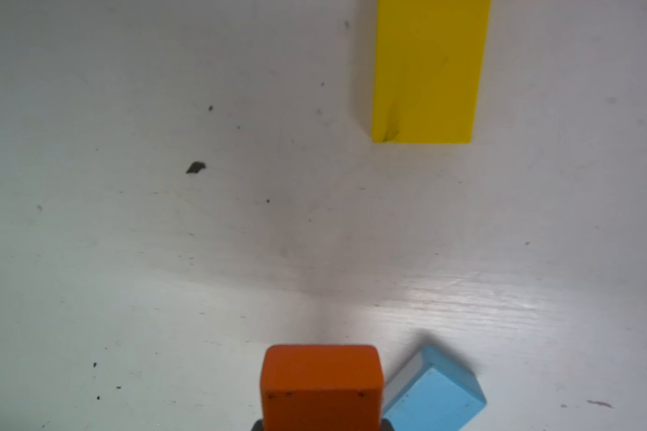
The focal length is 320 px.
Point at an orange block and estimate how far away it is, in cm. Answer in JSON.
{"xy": [321, 382], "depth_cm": 7.7}
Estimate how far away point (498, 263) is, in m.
0.119
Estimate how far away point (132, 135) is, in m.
0.123
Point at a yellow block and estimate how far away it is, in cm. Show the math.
Position in the image: (434, 13)
Edges: (376, 57), (481, 63)
Apparent size = √((481 - 376)² + (63 - 57)²) = 105 px
True size ≈ 3.0 cm
Depth = focal length · true size / apparent size = 320 · 3.0 / 105 = 9.1 cm
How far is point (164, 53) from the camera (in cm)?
11.2
